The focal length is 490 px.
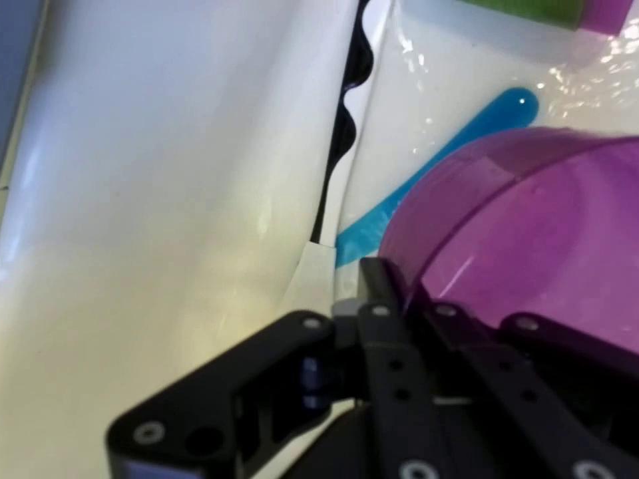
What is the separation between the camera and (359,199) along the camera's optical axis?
310mm

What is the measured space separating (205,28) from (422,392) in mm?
210

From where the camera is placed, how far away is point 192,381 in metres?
0.097

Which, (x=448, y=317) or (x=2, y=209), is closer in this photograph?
(x=448, y=317)

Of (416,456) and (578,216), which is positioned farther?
(578,216)

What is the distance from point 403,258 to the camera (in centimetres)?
15.4

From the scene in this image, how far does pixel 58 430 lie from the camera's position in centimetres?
28.2

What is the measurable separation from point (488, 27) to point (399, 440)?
10.21 inches

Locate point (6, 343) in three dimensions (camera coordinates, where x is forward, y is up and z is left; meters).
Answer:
(0.229, -0.051, 0.152)

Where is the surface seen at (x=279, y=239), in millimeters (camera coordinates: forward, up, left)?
(324, 0, 27)

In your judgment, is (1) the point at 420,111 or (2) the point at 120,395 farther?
(2) the point at 120,395

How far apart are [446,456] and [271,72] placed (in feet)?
0.859

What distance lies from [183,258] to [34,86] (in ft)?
0.507

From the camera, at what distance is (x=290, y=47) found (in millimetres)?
292

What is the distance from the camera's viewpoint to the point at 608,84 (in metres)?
0.261

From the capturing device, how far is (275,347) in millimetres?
109

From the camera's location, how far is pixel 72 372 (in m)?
0.273

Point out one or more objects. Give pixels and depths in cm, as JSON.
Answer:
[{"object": "blue utensil", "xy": [484, 120], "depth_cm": 28.1}, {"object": "knife", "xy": [354, 86], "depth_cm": 29.6}, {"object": "purple bowl", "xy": [584, 233], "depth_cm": 19.2}]
